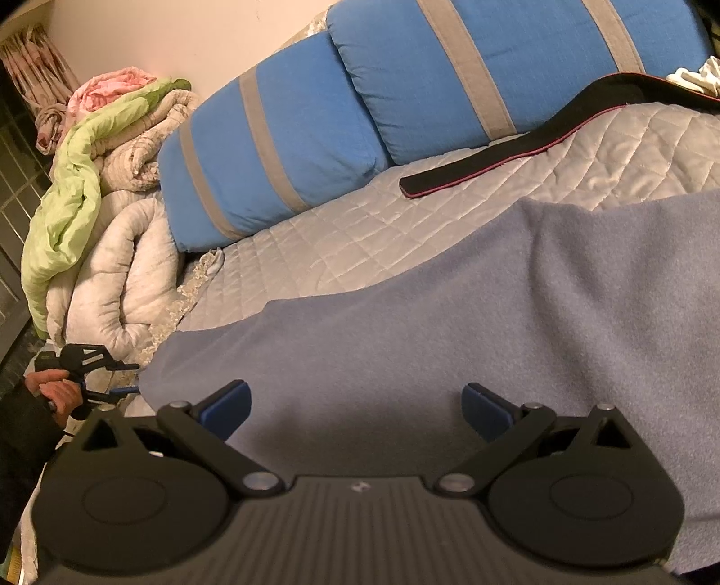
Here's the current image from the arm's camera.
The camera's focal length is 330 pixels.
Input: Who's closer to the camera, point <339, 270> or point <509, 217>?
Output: Point <509, 217>
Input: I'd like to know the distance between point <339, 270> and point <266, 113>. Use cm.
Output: 37.6 cm
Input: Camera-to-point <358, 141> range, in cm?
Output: 49.5 cm
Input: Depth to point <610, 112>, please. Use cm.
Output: 24.5 cm
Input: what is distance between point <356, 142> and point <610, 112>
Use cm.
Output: 38.0 cm
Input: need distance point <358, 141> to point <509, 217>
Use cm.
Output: 35.9 cm
